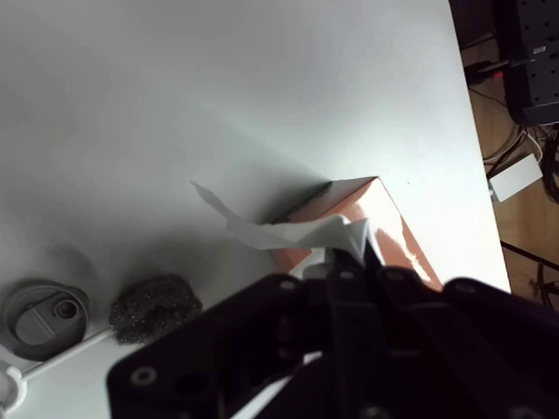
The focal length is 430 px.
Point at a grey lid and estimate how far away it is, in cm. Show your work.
Position in the image: (44, 315)
Endpoints: (32, 360), (54, 282)
Size in pixels = √((54 − 32)² + (360 − 282)²) = 81 px
True size ≈ 8.6 cm
Depth = focal length × true size ÷ size in pixels = 430 × 8.6 ÷ 81 = 45.7 cm
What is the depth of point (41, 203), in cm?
46.0
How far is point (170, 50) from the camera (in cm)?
48.1
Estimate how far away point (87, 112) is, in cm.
46.6
